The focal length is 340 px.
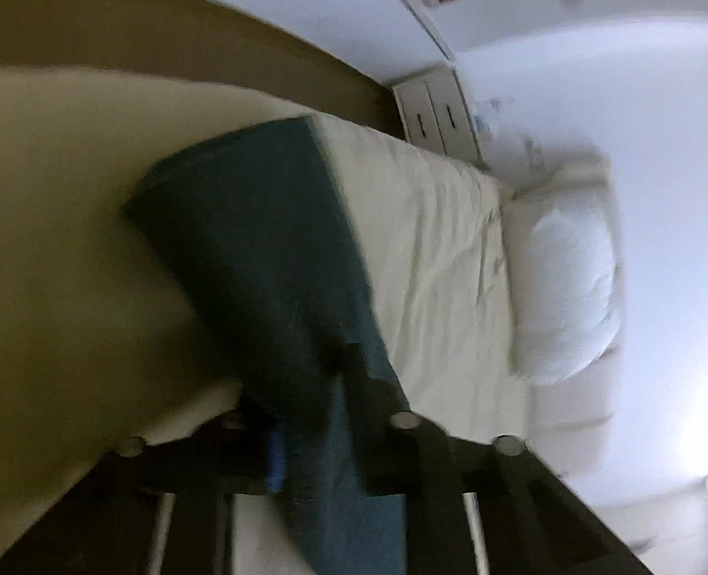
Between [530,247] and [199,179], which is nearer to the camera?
[199,179]

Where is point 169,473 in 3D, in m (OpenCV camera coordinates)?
(-0.039, 0.042, 0.059)

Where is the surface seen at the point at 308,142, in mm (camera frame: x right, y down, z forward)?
(-17, -56, 124)

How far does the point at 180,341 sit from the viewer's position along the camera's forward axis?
0.093 meters

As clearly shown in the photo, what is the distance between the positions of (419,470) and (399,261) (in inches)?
5.72

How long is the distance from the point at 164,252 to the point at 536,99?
6.305 feet

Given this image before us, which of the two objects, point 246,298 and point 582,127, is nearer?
point 246,298

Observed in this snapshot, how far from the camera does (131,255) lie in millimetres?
80

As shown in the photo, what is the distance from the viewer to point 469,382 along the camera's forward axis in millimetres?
351

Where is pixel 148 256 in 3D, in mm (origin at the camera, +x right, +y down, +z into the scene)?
(-58, -8, 85)

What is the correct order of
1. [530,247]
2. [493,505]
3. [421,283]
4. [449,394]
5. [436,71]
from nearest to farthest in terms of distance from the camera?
[493,505] → [421,283] → [449,394] → [530,247] → [436,71]

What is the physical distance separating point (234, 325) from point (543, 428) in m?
2.058

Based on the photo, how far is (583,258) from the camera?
2.856ft

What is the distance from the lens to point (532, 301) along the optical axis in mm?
943

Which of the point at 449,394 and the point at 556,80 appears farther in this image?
the point at 556,80

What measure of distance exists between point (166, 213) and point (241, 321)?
0.036 meters

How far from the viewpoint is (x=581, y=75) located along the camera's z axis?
49.21 inches

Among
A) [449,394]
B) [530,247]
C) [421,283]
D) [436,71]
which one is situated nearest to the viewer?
[421,283]

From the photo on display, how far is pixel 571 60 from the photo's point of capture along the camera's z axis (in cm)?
118.7

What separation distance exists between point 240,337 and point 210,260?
0.077 feet

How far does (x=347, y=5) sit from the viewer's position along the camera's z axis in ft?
2.607

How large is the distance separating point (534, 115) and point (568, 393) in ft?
4.780

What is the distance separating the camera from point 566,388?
60.46 inches
